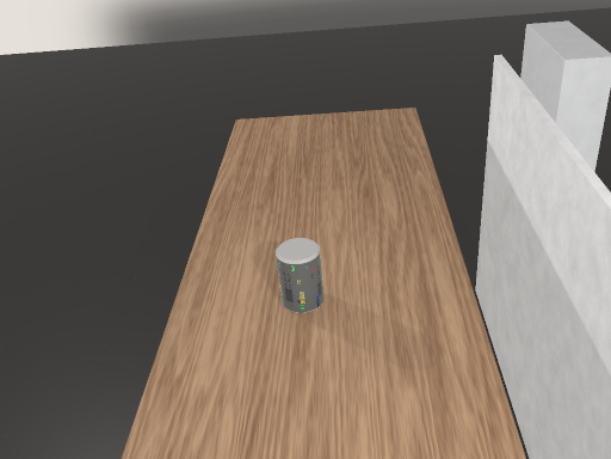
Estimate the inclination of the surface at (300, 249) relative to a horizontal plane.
0 deg
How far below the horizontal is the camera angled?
32 deg
